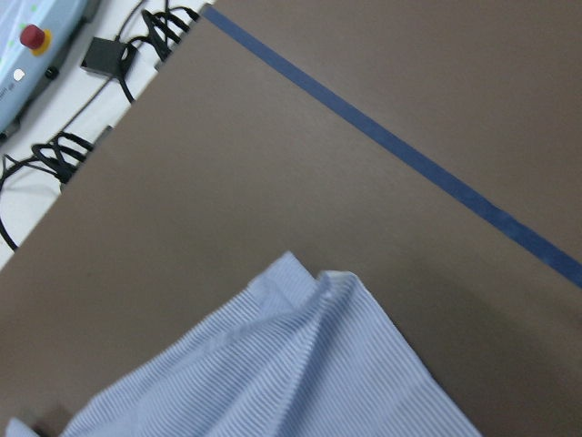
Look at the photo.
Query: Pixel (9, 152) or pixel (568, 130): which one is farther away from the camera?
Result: pixel (9, 152)
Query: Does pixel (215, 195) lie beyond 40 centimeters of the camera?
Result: no
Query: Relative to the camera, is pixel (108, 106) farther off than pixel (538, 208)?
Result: yes
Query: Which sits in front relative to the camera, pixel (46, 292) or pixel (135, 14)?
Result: pixel (46, 292)
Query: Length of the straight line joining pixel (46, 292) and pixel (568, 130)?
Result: 38.2 centimeters
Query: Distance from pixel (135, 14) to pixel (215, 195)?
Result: 35.9 centimeters
